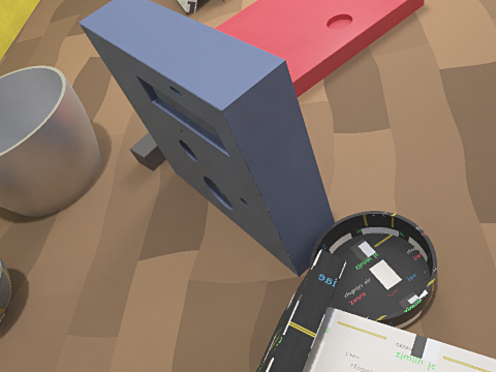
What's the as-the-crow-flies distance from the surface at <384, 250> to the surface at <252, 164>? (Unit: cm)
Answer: About 14 centimetres
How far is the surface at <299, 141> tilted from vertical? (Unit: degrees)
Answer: About 0°
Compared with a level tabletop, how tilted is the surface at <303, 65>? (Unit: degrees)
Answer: About 0°
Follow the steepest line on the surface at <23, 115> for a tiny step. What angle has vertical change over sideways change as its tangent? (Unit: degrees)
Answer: About 80°
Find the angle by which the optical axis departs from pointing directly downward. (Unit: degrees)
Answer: About 44°
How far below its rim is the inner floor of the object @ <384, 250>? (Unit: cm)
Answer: About 2 centimetres
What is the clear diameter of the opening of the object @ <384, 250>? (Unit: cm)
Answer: About 8 centimetres
